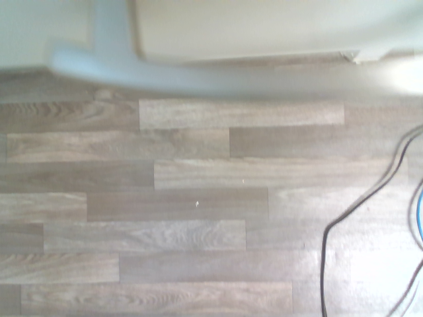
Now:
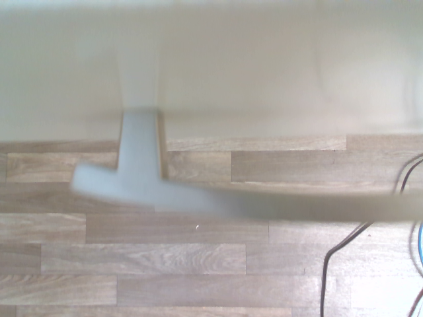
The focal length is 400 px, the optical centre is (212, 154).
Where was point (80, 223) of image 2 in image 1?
[82, 202]
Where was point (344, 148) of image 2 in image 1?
[342, 123]
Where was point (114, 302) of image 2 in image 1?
[117, 279]
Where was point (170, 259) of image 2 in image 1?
[171, 236]
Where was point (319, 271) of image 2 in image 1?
[318, 245]
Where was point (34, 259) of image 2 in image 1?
[37, 239]
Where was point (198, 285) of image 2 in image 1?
[199, 261]
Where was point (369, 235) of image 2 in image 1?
[368, 209]
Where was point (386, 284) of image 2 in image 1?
[386, 256]
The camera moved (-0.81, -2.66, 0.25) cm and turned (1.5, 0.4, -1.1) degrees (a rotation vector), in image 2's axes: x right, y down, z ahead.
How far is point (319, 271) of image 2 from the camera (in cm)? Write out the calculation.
In image 1: (318, 245)
Lens distortion: small
Without the rotation = (318, 245) rotated by (-1.5, -0.4, 1.1) degrees = (314, 258)
Parallax in y = 258 − 271 = -13 px
Pixels from centre = 258 − 154 = 104 px
Depth = (focal length × move down − pixels from centre × move ahead) / parallax = (400 × (-2.66) − 104 × 0.25) / (-13) = (-1064 − 26) / (-13) = -1090 / (-13) = 83.8 cm
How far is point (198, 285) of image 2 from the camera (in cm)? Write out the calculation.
In image 1: (199, 261)
Lens distortion: small
Without the rotation = (199, 261) rotated by (-1.5, -0.4, 1.1) degrees = (194, 272)
Parallax in y = 272 − 285 = -13 px
Pixels from centre = 272 − 154 = 118 px
Depth = (focal length × move down − pixels from centre × move ahead) / parallax = (400 × (-2.66) − 118 × 0.25) / (-13) = (-1064 − 29.5) / (-13) = -1093.5 / (-13) = 84.1 cm
